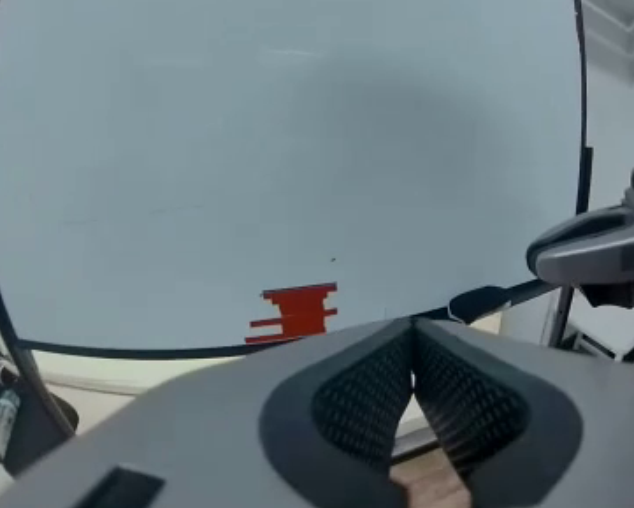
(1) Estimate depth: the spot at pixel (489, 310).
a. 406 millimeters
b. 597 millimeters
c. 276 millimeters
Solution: a.
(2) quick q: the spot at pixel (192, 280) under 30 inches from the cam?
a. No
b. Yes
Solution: b.
